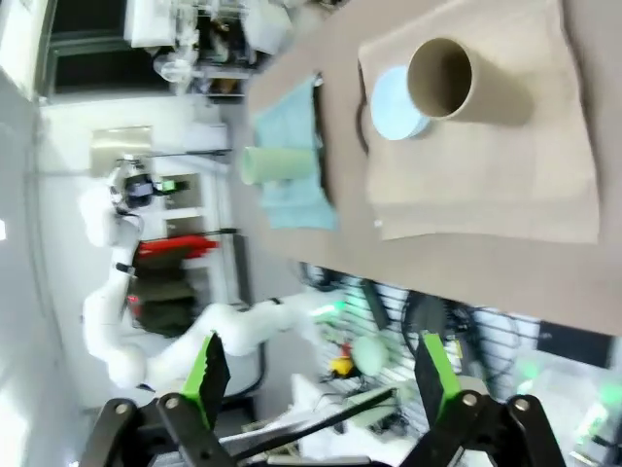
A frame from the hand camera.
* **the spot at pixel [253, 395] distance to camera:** 495 cm
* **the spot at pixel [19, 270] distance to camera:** 239 cm
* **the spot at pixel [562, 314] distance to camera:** 37 cm
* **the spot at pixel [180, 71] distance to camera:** 284 cm
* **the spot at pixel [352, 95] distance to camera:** 67 cm
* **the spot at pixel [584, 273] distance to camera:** 33 cm
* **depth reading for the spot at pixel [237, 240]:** 431 cm
